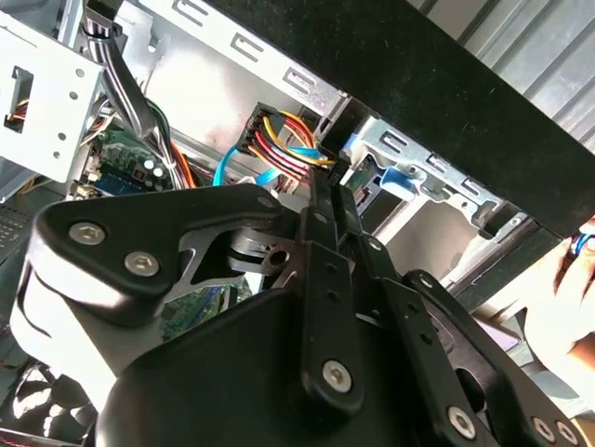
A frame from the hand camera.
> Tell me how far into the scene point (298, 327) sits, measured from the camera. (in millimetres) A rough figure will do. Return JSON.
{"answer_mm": 74}
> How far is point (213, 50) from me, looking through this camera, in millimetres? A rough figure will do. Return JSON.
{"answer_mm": 289}
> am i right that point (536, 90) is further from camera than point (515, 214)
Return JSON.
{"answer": true}
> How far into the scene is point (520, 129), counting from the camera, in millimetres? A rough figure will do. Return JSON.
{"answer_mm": 146}
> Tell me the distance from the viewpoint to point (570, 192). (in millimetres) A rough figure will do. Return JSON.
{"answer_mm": 162}
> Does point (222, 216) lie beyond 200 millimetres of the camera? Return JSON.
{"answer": false}
